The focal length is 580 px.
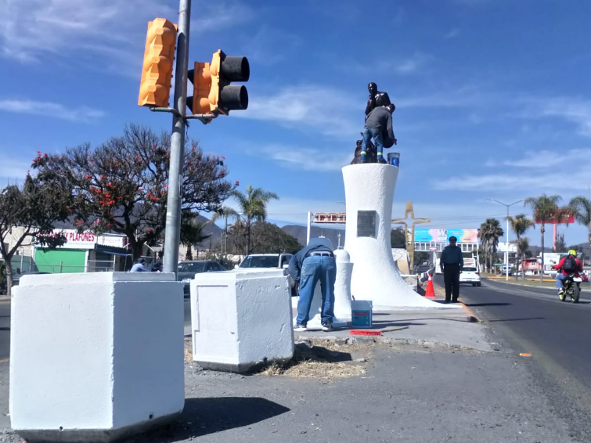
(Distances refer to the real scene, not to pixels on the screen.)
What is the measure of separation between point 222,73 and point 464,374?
449 cm

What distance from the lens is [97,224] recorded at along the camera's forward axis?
2776 centimetres

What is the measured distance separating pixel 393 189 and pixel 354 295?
2.79 metres

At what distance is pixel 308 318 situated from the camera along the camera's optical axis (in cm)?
922

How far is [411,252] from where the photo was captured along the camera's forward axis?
82.3 feet

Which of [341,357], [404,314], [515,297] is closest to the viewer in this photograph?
[341,357]

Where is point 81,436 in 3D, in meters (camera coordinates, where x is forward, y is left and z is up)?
(3.87, 1.42, -1.42)

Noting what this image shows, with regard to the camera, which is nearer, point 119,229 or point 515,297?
point 515,297

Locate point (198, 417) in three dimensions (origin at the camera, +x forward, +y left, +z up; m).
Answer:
(4.68, 0.78, -1.57)

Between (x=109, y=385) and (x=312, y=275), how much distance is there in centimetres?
522

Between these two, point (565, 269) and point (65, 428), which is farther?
point (565, 269)

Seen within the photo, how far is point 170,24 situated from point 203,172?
2308 centimetres

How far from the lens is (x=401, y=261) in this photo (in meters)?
36.4

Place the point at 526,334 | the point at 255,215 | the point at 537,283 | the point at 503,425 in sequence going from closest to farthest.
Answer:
1. the point at 503,425
2. the point at 526,334
3. the point at 255,215
4. the point at 537,283

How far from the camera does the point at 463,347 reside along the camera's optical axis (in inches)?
324

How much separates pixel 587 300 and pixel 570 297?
296 cm

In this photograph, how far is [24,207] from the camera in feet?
76.5

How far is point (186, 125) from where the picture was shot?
755cm

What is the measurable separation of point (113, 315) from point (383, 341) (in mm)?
5502

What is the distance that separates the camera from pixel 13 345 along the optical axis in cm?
388

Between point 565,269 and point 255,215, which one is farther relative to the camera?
point 255,215

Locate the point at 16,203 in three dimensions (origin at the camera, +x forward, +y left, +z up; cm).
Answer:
(2339, 1120, 71)

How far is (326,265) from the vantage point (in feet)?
28.9
